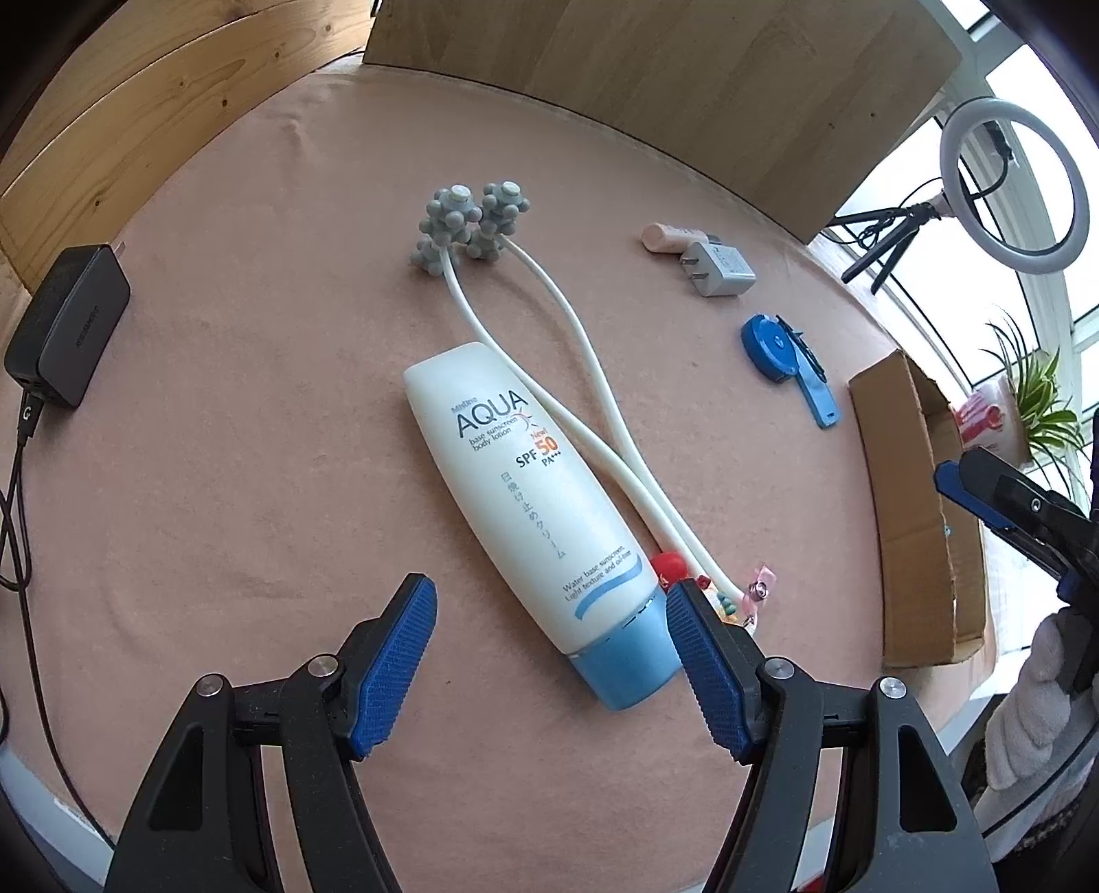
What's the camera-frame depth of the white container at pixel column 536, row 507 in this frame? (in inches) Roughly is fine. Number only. 5
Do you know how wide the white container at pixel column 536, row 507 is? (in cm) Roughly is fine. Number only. 4
